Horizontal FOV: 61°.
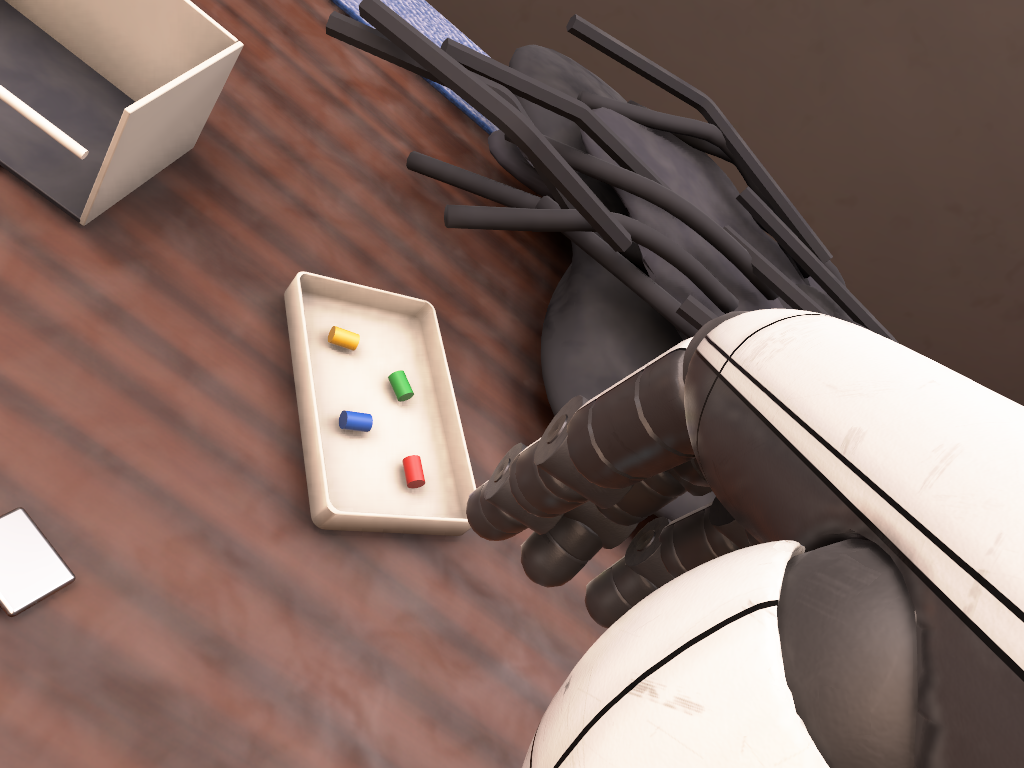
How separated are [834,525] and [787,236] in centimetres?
74.0

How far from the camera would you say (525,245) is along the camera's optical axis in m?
0.81

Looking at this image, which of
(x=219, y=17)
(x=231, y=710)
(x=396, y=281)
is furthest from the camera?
(x=219, y=17)

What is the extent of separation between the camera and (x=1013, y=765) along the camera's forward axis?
0.08 meters

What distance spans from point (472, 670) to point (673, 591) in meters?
0.43

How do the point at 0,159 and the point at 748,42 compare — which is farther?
the point at 748,42

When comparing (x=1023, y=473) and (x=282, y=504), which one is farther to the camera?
(x=282, y=504)

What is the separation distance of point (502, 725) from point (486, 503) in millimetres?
293

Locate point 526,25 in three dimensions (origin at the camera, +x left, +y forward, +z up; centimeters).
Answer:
(-3.1, 183.1, 75.7)

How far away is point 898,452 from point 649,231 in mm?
554

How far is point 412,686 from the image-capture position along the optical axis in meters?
0.49

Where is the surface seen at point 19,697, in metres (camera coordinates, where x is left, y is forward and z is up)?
(0.213, 0.375, -0.135)

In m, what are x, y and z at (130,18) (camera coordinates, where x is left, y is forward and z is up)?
(0.248, 0.563, 0.238)

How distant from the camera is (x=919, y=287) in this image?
6.377ft

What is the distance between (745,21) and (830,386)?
5.869 feet

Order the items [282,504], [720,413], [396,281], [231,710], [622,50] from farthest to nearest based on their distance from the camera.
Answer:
[622,50]
[396,281]
[282,504]
[231,710]
[720,413]

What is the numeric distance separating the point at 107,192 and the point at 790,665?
0.52 m

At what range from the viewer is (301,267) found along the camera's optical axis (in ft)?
2.03

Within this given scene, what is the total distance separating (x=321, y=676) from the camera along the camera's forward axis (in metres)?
0.46

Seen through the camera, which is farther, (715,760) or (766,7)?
(766,7)

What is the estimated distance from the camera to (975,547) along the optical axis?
0.09m

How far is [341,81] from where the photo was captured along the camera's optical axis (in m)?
0.77

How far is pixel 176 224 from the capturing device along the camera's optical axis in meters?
0.57
